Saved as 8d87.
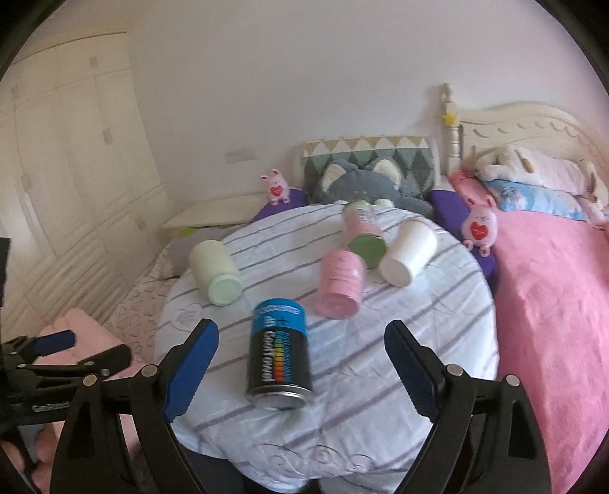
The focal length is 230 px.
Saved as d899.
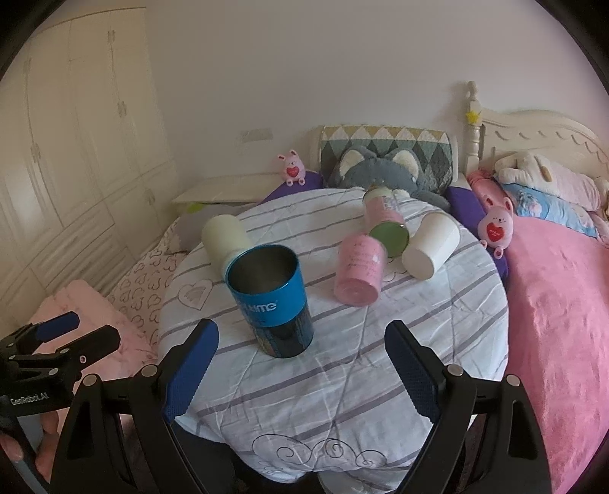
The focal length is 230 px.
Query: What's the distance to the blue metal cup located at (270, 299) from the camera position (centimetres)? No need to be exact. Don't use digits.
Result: eighteen centimetres
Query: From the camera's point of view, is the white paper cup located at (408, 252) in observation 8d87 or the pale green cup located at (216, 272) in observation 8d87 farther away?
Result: the pale green cup
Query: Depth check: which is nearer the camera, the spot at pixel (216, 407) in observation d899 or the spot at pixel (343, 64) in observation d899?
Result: the spot at pixel (216, 407) in observation d899
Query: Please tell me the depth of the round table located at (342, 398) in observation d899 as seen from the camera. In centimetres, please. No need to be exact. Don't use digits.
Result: nineteen centimetres
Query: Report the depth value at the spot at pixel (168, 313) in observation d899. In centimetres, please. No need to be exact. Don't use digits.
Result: thirty-two centimetres
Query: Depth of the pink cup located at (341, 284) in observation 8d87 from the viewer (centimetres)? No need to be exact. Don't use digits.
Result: twenty-seven centimetres
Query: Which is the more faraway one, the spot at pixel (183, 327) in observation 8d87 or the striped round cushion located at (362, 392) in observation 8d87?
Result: the spot at pixel (183, 327) in observation 8d87
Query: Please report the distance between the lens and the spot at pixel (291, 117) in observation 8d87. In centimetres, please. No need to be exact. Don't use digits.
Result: one hundred nineteen centimetres
